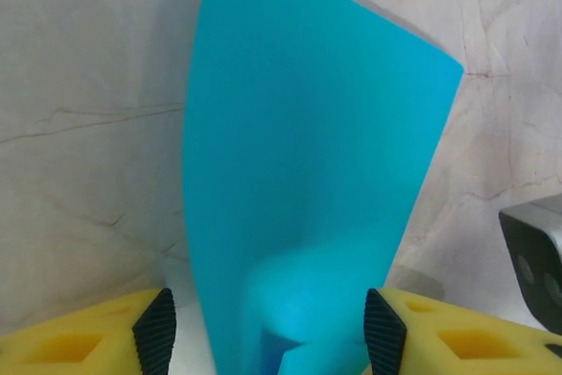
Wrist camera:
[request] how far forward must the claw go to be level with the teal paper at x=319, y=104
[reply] Roughly 27 millimeters ahead of the tips.
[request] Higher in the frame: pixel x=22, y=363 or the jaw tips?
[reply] The jaw tips are higher in the frame.
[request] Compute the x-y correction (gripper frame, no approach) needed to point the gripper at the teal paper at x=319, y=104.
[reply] The sideways and vertical offset from the gripper's axis to the teal paper at x=319, y=104 is 13 millimeters to the right and 44 millimeters up.
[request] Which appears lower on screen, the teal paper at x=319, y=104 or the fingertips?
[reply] In the camera image, the fingertips appear lower than the teal paper at x=319, y=104.
